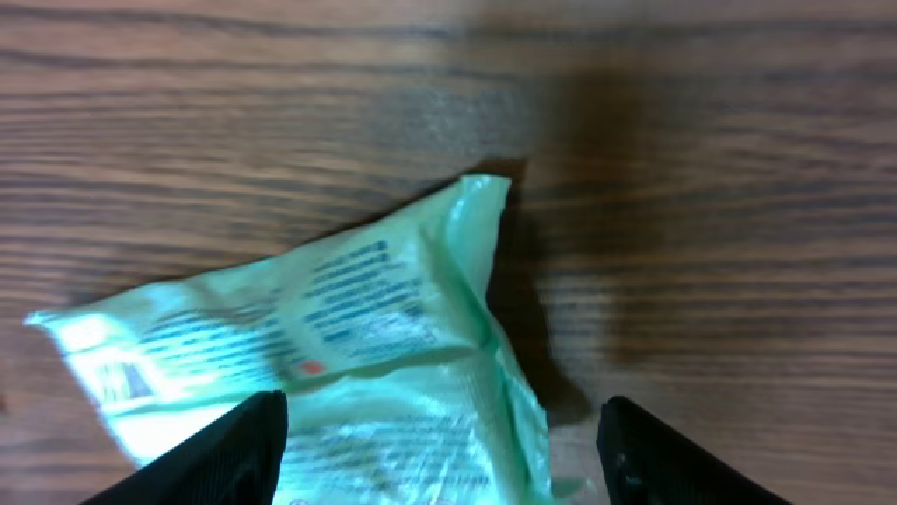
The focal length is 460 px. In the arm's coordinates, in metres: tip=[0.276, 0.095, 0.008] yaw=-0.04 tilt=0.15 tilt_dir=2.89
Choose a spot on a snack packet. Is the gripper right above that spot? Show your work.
Snack packet: pixel (351, 323)
Going straight down, the gripper lands at: (447, 401)
Offset right in the picture ≈ -0.023 m
Offset up in the picture ≈ 0.015 m
Picture right, in the arm's axes = (cos(yaw), sin(yaw)) = (cos(-0.04), sin(-0.04)) = (0.999, -0.040)
Picture up, in the arm's axes = (-sin(yaw), cos(yaw)) = (0.040, 0.999)
Move = offset right · picture right + offset up · picture up = -0.023 · (0.999, -0.040) + 0.015 · (0.040, 0.999) = (-0.022, 0.016) m
Target = tip + move = (0.276, 0.095) + (-0.022, 0.016) = (0.254, 0.111) m
Distance to move = √((-0.022)² + 0.016²) = 0.027 m
Lined up (within 0.02 m)? 0.027 ≥ 0.02, so no
